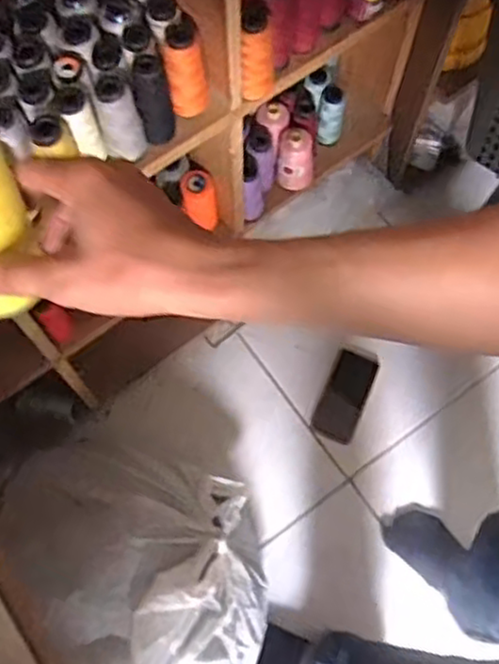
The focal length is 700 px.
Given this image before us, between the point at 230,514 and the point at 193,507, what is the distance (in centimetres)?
6.3

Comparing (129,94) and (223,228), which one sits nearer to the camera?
(129,94)

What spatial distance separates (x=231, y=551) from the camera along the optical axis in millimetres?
1120

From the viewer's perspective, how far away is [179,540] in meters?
1.076

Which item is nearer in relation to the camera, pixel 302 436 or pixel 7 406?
pixel 7 406

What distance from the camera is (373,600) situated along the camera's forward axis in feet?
5.646

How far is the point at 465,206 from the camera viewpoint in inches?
59.09

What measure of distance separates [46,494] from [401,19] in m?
0.836

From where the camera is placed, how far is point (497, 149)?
93.7 cm

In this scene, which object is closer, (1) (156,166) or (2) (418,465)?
(1) (156,166)

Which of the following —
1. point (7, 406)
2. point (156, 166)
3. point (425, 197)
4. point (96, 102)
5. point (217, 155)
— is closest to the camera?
point (96, 102)

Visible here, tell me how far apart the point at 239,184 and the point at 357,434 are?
0.552 meters

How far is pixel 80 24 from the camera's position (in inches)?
27.53

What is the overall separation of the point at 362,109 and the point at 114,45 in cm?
57.3

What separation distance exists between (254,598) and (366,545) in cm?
70.0

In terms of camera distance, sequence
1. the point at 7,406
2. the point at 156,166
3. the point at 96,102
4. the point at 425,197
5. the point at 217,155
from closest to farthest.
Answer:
the point at 96,102 → the point at 156,166 → the point at 217,155 → the point at 7,406 → the point at 425,197

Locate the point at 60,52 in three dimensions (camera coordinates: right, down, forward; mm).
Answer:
(-192, -284, 679)

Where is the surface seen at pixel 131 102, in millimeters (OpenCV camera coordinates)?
(-120, -234, 690)

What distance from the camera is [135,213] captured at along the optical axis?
323 mm

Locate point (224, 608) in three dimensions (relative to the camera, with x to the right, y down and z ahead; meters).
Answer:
(-0.038, 0.399, 1.070)

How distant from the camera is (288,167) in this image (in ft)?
3.376

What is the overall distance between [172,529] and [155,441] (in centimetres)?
23.7

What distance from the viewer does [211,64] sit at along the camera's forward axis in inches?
29.16
